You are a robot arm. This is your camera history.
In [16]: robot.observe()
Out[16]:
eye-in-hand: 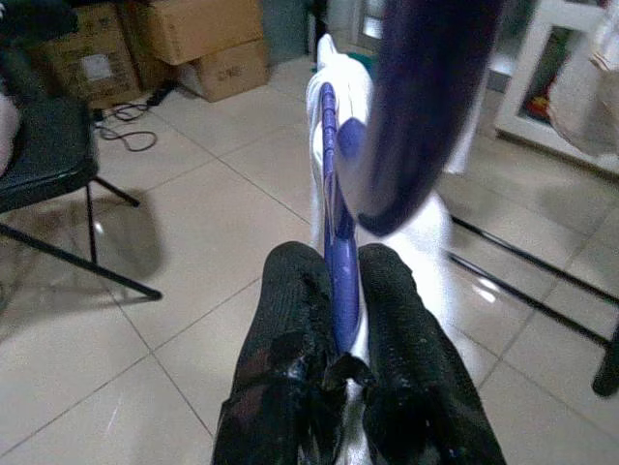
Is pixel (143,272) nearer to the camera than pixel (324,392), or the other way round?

Pixel (324,392), I think.

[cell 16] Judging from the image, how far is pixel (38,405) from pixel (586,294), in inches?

That's roughly 49.4 inches.

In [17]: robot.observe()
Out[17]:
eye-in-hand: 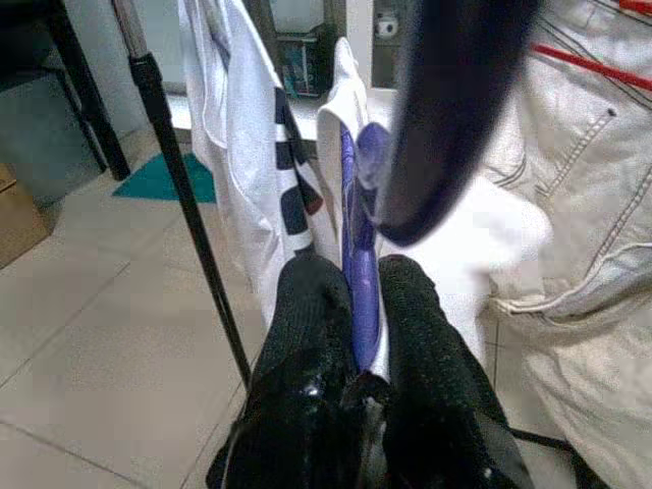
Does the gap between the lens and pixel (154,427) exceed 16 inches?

yes

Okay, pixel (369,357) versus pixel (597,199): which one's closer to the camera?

Should be pixel (369,357).

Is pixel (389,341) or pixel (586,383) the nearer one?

That would be pixel (389,341).

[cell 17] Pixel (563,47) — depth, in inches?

Somewhere near 13.6 inches.

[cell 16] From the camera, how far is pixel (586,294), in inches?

Close to 36.2 inches.

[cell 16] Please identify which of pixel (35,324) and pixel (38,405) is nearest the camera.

Closer: pixel (38,405)

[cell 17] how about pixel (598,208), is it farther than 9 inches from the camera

yes

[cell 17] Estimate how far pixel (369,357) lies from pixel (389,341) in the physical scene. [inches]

I get 0.2 inches.

